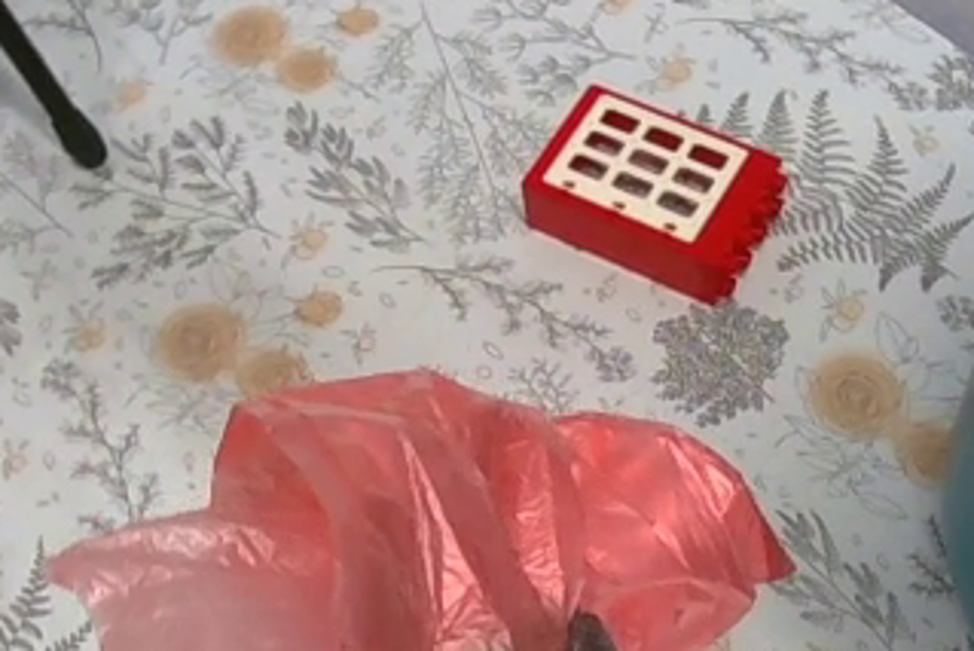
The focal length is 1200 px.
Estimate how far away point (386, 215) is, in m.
0.56
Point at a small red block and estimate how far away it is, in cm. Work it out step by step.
Position in the image: (633, 184)
Edge pixels: (548, 146), (762, 238)
Size in the image = sqrt((762 - 548)**2 + (238 - 146)**2) = 233 px
Real size ~ 10.2 cm
Depth = focal length * real size / size in the image = 1200 * 10.2 / 233 = 52.5 cm
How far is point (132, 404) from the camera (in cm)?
52.5
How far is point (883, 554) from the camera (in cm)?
47.5
